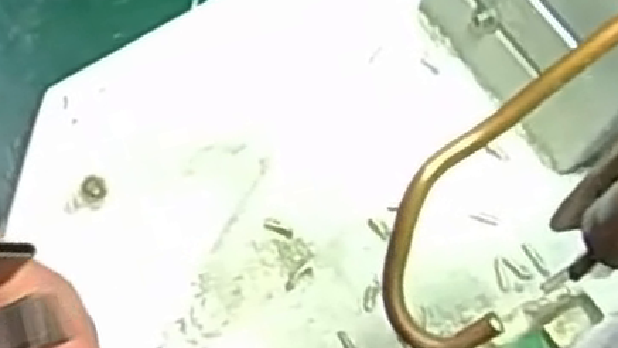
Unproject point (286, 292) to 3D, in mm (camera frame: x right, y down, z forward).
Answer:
(-6, 29, 264)

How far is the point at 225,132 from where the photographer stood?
27.8 centimetres

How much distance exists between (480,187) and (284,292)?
5.9cm

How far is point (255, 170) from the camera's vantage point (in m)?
0.28

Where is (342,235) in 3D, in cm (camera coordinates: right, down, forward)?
(0.8, 1.5, 27.2)

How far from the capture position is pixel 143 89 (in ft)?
0.92

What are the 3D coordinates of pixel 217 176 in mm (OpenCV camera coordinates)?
(-23, 1, 273)

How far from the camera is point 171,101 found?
0.28 m

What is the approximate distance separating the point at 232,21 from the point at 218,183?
0.05m

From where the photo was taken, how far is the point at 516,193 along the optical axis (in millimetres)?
285

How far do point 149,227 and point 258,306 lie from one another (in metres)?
0.03

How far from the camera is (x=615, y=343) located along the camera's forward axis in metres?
0.27

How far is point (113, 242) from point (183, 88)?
4.6 centimetres

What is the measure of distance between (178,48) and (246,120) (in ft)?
0.09

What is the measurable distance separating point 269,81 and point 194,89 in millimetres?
20

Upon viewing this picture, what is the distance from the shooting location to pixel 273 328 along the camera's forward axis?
0.26 meters

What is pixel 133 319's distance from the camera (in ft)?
0.84

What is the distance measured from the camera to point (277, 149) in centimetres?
27.8
